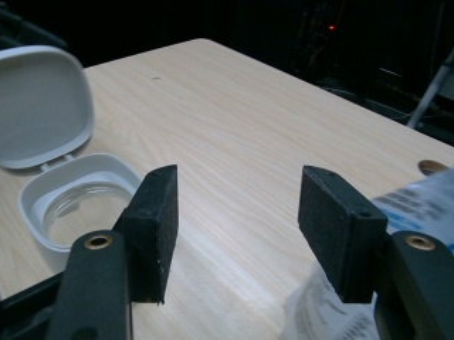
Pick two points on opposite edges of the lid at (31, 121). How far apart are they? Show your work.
Physical size ≈ 7.6 cm
Opposite edges: (7, 50), (45, 162)
Size in the image = √((45 − 7)² + (162 − 50)²) = 118 px
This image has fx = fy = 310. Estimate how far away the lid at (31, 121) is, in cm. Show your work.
Depth = focal length × physical size ÷ size in the image = 310 × 7.6 ÷ 118 = 20.0 cm
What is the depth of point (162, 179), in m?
0.090
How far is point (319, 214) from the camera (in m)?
0.091
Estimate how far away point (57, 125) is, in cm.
21.7
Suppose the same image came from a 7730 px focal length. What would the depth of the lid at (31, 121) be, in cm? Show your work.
Depth = focal length × physical size ÷ size in the image = 7730 × 7.6 ÷ 118 = 497.9 cm
